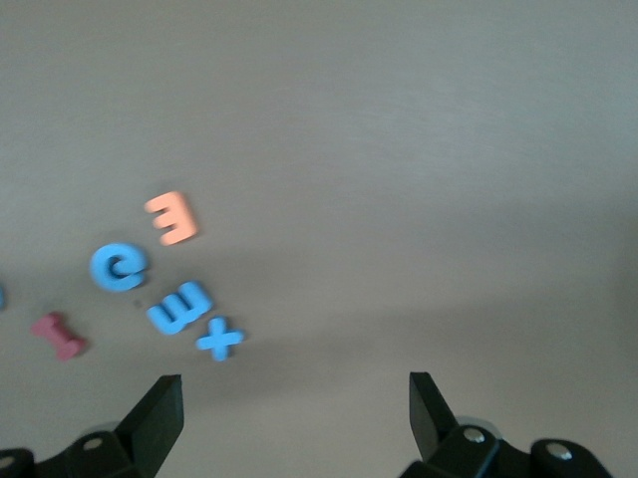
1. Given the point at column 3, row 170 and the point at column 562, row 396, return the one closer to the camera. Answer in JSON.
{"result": "point at column 3, row 170"}
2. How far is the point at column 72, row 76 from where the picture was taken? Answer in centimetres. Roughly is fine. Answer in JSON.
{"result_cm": 24}
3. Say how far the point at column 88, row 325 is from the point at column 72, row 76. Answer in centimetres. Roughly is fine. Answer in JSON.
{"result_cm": 16}
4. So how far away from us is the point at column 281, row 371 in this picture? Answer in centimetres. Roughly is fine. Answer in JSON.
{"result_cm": 27}
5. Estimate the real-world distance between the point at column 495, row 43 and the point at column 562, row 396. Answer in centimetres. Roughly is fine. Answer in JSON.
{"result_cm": 26}
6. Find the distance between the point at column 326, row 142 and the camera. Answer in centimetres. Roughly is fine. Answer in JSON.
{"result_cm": 26}
